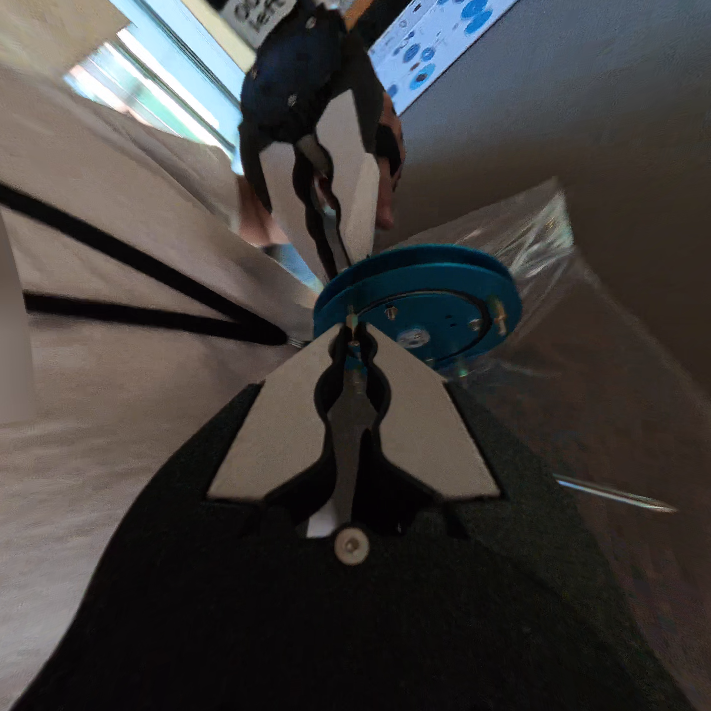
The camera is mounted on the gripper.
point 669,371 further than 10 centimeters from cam Yes.
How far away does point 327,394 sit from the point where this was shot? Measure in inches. Approx. 3.9 inches.
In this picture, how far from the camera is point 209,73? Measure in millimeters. Approx. 3582 millimeters.
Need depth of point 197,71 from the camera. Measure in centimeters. Approx. 346.0 centimeters.
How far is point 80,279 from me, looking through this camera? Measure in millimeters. Approx. 196 millimeters.
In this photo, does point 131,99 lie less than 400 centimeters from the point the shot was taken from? Yes.
